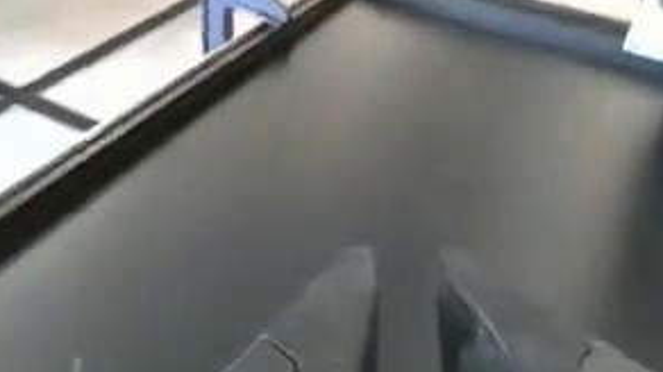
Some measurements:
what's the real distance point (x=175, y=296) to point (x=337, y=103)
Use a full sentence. Point (x=337, y=103) lies at a distance from point (x=175, y=296) of about 242mm.
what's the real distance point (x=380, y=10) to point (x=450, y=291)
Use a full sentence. Point (x=450, y=291) lies at a distance from point (x=380, y=10) of about 693mm.
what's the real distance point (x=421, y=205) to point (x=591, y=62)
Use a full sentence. Point (x=591, y=62) lies at a distance from point (x=421, y=205) of about 289mm.
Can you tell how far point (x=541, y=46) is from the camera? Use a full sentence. The camera's distance to point (x=541, y=46) comes out to 705mm.
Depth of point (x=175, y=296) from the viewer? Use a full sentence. As far as I can tell, point (x=175, y=296) is 425mm from the camera.
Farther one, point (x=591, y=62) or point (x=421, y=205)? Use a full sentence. Checking point (x=591, y=62) against point (x=421, y=205), the farther from the camera turns out to be point (x=591, y=62).
